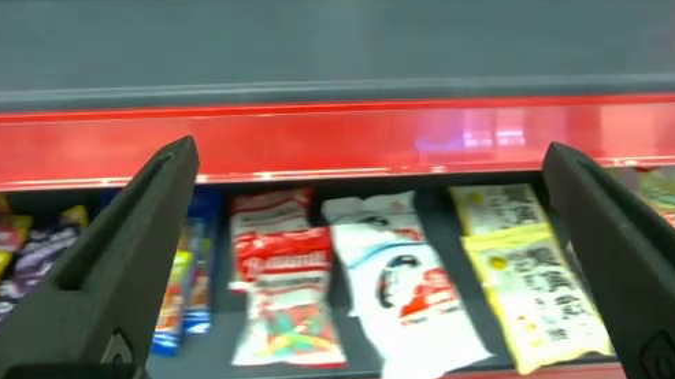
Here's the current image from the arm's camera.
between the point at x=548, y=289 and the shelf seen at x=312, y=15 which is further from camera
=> The point at x=548, y=289
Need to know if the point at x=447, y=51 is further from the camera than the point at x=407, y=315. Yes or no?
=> No
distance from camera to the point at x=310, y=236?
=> About 0.582 metres
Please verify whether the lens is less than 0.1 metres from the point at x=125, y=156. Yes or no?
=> No
